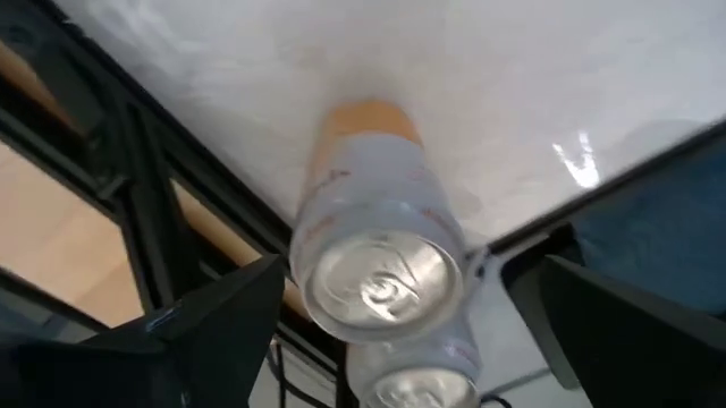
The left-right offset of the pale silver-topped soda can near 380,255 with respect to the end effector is 0.005 m left.
